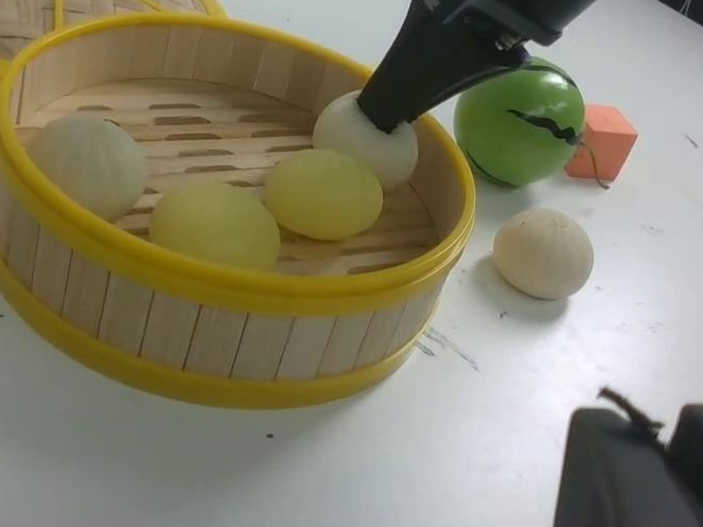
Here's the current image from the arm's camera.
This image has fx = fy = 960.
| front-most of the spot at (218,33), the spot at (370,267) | The spot at (370,267). |
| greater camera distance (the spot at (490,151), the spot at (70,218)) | The spot at (490,151). |
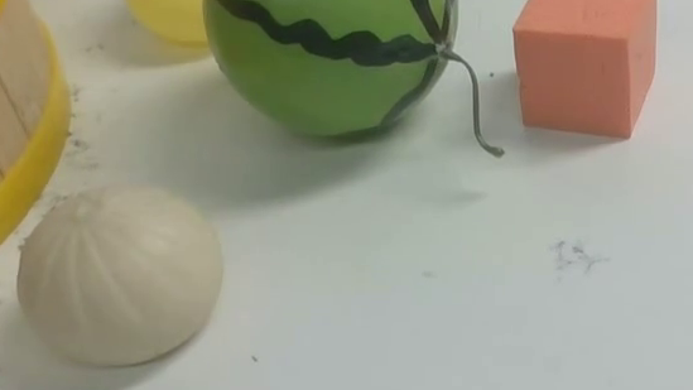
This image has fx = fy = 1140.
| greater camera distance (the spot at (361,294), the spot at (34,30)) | The spot at (34,30). |
